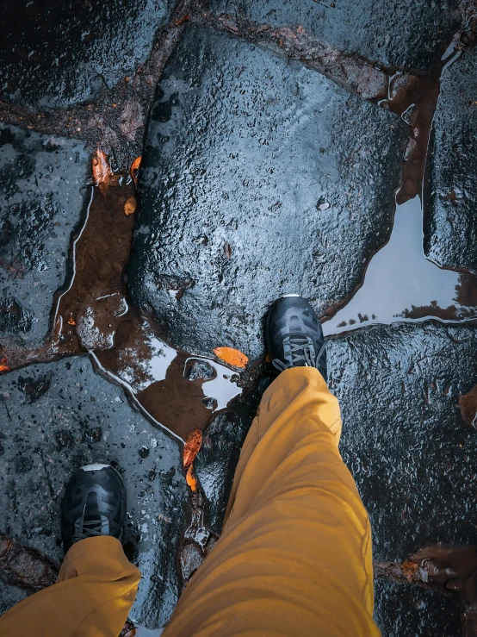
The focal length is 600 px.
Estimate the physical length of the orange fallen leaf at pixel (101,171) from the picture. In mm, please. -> 79 millimetres
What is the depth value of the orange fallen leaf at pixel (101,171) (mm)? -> 1003 millimetres
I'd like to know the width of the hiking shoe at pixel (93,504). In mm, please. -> 105 millimetres
